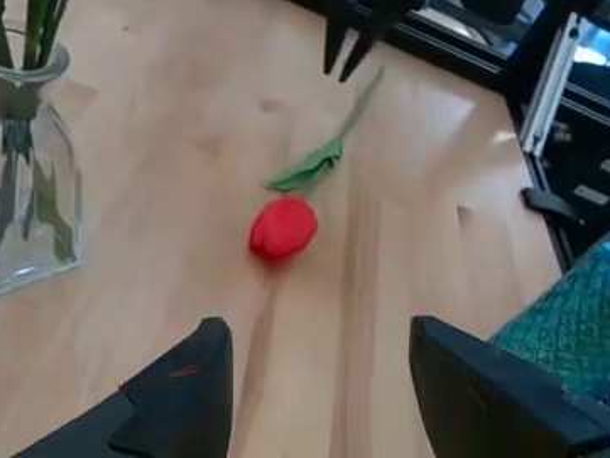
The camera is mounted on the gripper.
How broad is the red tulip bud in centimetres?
3.3 centimetres.
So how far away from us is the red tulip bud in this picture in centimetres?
31.3 centimetres.
